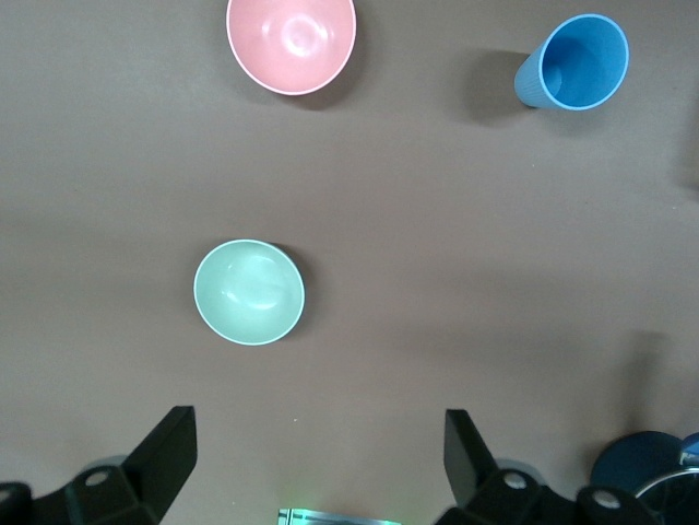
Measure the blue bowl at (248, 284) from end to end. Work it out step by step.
True size ≈ 13.4 cm
Edges: (194, 292), (304, 292)
Size in the image = 304 − 194 = 110 px
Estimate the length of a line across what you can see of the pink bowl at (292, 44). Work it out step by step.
True size ≈ 12.8 cm
Edges: (232, 47), (352, 47)
Size in the image = 352 − 232 = 120 px
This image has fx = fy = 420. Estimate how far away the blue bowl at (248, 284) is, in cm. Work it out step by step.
Depth = focal length × true size / size in the image = 420 × 13.4 / 110 = 51.2 cm
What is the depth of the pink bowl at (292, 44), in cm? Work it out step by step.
Depth = focal length × true size / size in the image = 420 × 12.8 / 120 = 44.8 cm
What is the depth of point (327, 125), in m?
0.511
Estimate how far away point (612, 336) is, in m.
0.571
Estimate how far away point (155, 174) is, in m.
0.530
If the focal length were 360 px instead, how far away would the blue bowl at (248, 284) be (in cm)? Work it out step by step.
Depth = focal length × true size / size in the image = 360 × 13.4 / 110 = 43.9 cm
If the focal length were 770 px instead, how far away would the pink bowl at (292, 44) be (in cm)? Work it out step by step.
Depth = focal length × true size / size in the image = 770 × 12.8 / 120 = 82.1 cm
